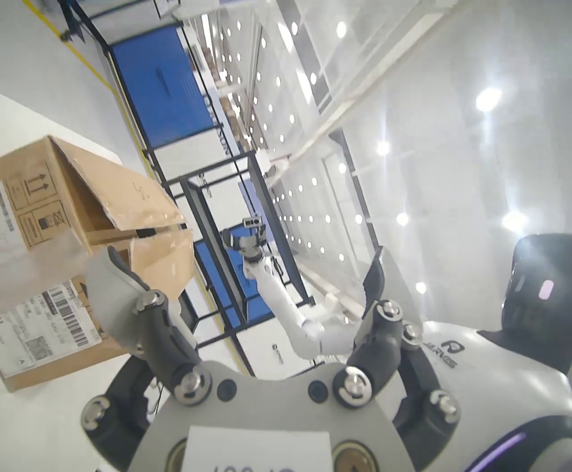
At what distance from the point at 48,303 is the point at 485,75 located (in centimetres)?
476.0

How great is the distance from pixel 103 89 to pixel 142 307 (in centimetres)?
341.2

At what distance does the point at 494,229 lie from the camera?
326.1 cm

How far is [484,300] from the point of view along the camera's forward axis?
372.8 centimetres

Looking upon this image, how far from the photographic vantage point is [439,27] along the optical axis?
2.82 metres

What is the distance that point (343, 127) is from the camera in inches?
184.32

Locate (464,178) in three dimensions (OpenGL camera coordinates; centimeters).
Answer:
(316.6, 101.4, -336.6)

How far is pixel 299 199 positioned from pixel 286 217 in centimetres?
69.1

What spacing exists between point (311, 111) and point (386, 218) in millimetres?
2878

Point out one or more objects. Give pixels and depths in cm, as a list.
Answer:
- box (54, 188): 19.3 cm

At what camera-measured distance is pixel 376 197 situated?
471.9cm

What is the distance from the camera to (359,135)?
14.633 ft

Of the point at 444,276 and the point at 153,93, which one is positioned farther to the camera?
the point at 444,276

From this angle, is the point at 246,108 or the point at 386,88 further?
the point at 246,108

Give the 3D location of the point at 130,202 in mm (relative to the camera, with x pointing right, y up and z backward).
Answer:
(-186, 49, -273)

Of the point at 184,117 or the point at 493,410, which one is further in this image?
the point at 184,117

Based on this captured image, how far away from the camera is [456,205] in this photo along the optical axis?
3591mm

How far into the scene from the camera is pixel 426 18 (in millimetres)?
2802
